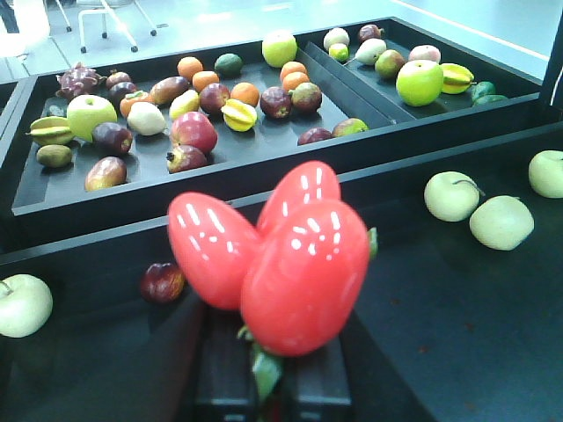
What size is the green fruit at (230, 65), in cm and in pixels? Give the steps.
Actual span ~ 8.3 cm
Edges: (215, 61), (241, 68)
Span in the image = sqrt((241 - 215)**2 + (68 - 61)**2) = 27 px
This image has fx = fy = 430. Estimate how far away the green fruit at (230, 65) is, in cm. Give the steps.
Distance = focal length * actual span / span in the image = 430 * 8.3 / 27 = 132.2 cm
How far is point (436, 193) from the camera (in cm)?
70.7
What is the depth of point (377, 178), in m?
0.756
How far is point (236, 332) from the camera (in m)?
0.107
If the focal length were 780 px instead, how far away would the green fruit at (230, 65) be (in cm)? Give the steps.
Distance = focal length * actual span / span in the image = 780 * 8.3 / 27 = 239.8 cm
